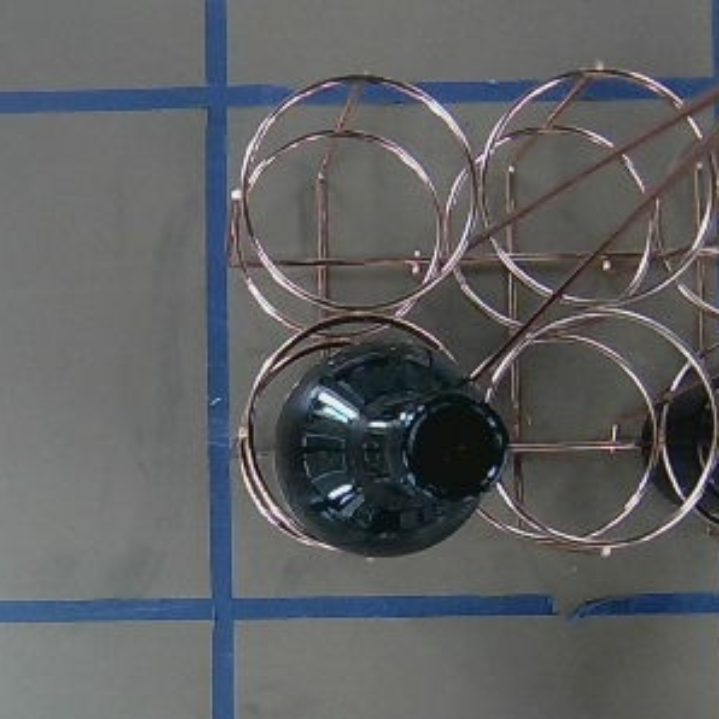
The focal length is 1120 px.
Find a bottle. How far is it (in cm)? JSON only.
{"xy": [392, 447], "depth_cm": 27.7}
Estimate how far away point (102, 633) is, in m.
0.522
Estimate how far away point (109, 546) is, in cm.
52.2
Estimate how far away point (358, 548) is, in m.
0.366
